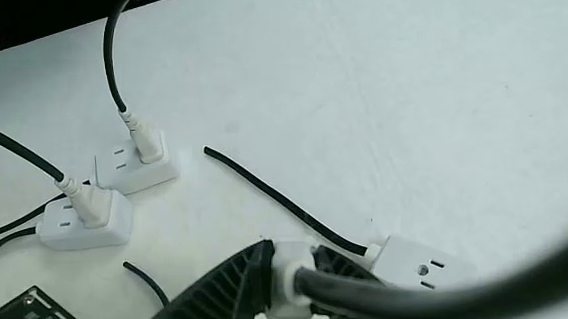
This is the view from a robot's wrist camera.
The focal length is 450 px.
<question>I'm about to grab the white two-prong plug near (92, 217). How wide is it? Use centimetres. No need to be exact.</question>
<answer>About 5 centimetres.</answer>
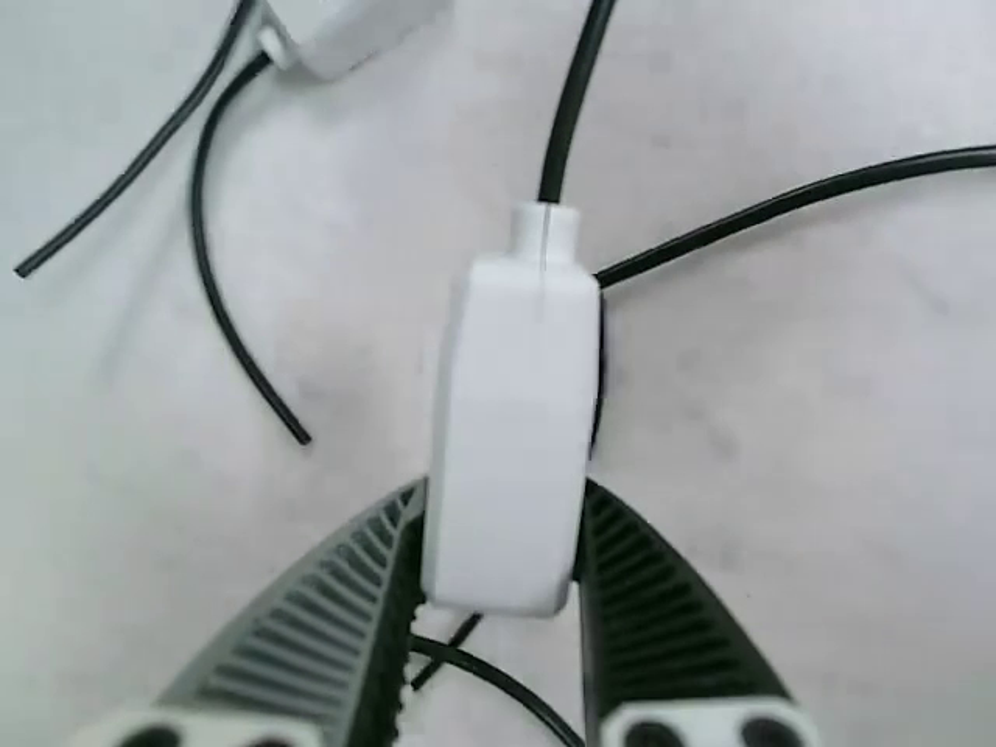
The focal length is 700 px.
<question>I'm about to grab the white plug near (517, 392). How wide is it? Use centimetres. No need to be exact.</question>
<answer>About 2 centimetres.</answer>
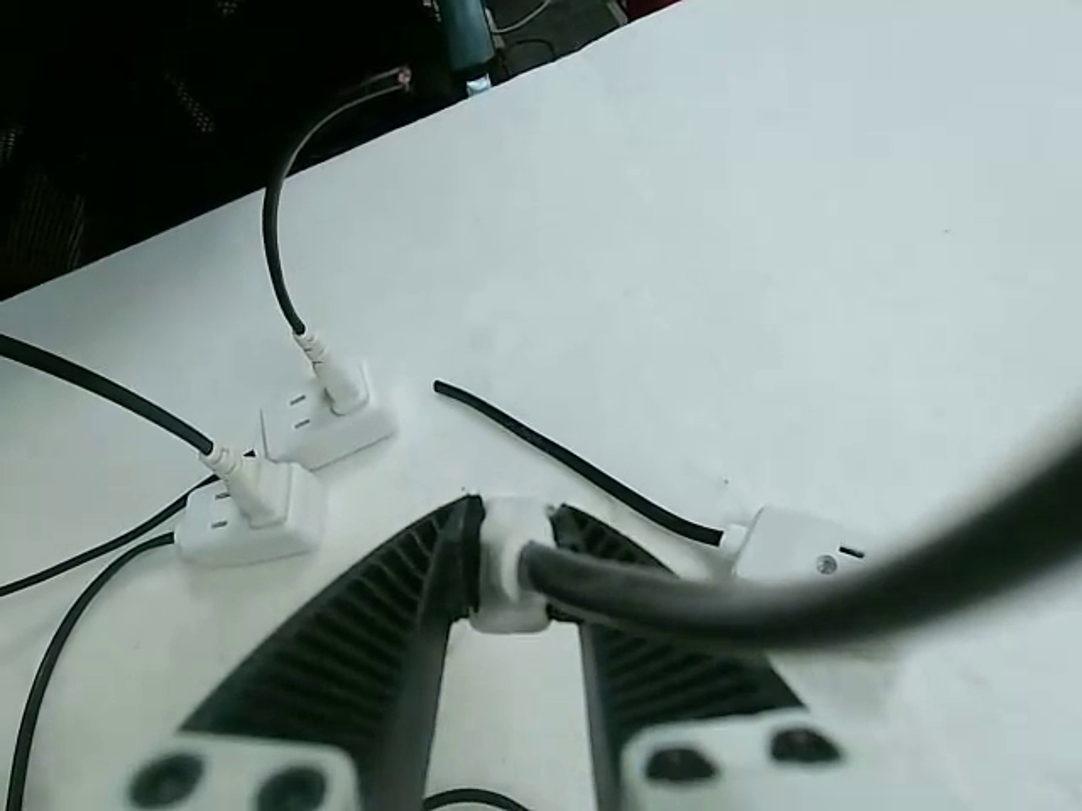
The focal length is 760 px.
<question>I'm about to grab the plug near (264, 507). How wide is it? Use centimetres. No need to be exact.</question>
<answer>About 5 centimetres.</answer>
